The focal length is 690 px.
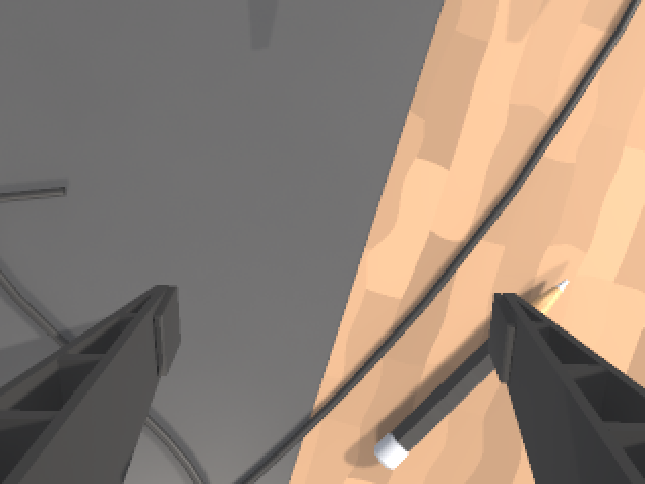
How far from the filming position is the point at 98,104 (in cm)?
22.9

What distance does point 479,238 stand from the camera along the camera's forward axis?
0.236 metres

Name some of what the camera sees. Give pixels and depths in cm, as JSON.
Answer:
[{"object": "pencil", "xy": [448, 395], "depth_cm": 23.7}]

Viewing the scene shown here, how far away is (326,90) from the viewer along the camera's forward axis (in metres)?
0.231

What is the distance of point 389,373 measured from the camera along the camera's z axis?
24.5 cm

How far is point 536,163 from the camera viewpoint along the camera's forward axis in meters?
0.233

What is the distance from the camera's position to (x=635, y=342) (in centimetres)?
24.6
